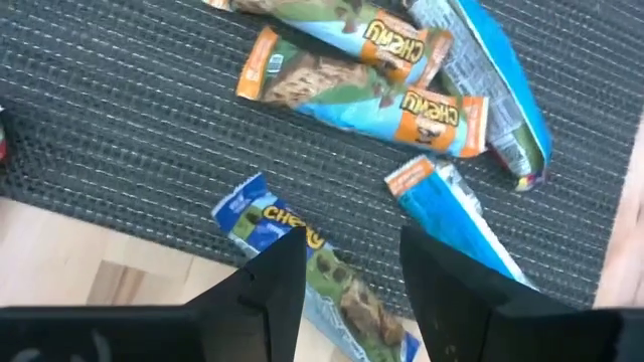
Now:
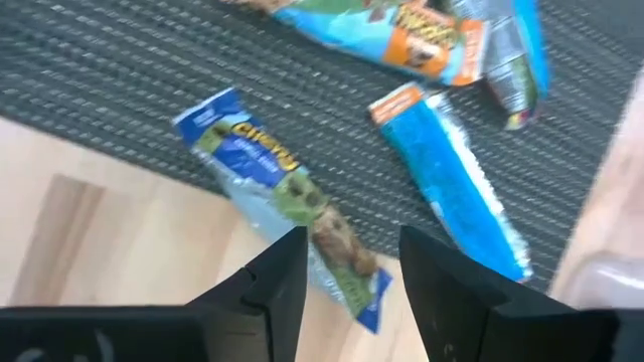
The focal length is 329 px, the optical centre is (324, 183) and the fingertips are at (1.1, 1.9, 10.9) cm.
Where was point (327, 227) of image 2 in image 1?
[355, 300]
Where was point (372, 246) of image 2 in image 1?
[398, 312]
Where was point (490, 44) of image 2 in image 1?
[491, 117]
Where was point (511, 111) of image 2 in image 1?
[519, 174]
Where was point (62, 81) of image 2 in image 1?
[111, 178]
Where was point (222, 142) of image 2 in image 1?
[256, 228]
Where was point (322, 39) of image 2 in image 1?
[338, 125]
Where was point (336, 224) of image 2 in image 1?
[363, 296]
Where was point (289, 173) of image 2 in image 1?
[317, 251]
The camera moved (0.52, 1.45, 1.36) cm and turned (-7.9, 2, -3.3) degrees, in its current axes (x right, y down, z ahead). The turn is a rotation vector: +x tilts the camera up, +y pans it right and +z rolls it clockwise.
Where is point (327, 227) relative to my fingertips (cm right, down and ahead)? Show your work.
Match in image 1: (355, 300)
Lens distortion: small
Without the rotation = (355, 300) rotated by (7.9, -2, 3.3) degrees = (337, 252)
Disparity in y = 252 − 227 = 25 px
Pixels from centre = 252 − 183 = 69 px
Depth = (focal length × move down − pixels from centre × move ahead) / disparity = (329 × 1.45 − 69 × 1.36) / 25 = (477.05 − 93.84) / 25 = 383.21 / 25 = 15.3 cm
Right of the camera = (x − centre x) × depth / focal length = (327 − 324) × 15.3 / 329 = 0.1 cm
Down from the camera = (y − centre y) × depth / focal length = (227 − 183) × 15.3 / 329 = 2.0 cm
From the fingertips = (right, down, depth) − fingertips = (0.1, 2.0, 15.3) − (1.1, 1.9, 10.9) = (-1.0, 0.1, 4.4) cm
Between the fingers? no
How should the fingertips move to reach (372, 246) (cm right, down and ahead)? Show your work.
Match in image 1: (398, 312)
Lens distortion: small
Without the rotation = (398, 312) rotated by (7.9, -2, 3.3) degrees = (377, 265)
Disparity in y = 265 − 246 = 19 px
Pixels from centre = 265 − 183 = 82 px
Depth = (focal length × move down − pixels from centre × move ahead) / disparity = (329 × 1.45 − 82 × 1.36) / 19 = (477.05 − 111.52) / 19 = 365.53 / 19 = 19.2 cm
Right of the camera = (x − centre x) × depth / focal length = (372 − 324) × 19.2 / 329 = 2.8 cm
Down from the camera = (y − centre y) × depth / focal length = (246 − 183) × 19.2 / 329 = 3.7 cm
From the fingertips = (right, down, depth) − fingertips = (2.8, 3.7, 19.2) − (1.1, 1.9, 10.9) = (1.7, 1.8, 8.3) cm
Between the fingers? no
